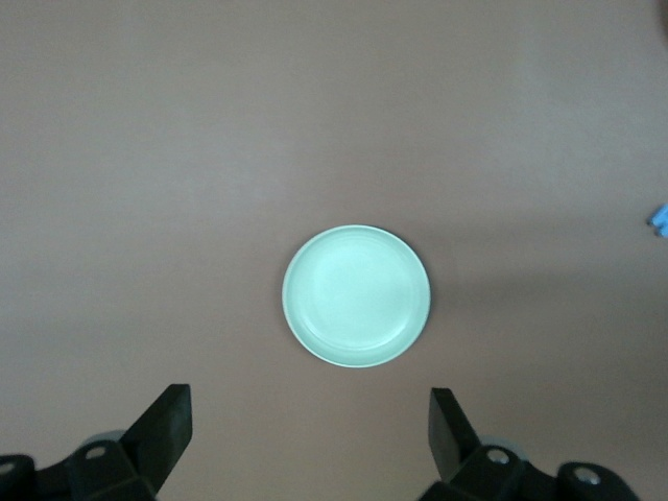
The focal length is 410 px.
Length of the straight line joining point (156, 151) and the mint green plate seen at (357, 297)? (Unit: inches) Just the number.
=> 13.6
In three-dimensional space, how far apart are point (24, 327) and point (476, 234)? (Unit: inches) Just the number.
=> 26.5
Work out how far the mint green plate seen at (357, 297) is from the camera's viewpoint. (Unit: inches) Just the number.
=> 22.6
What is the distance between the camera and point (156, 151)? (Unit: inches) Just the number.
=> 21.9
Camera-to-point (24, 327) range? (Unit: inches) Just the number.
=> 23.5
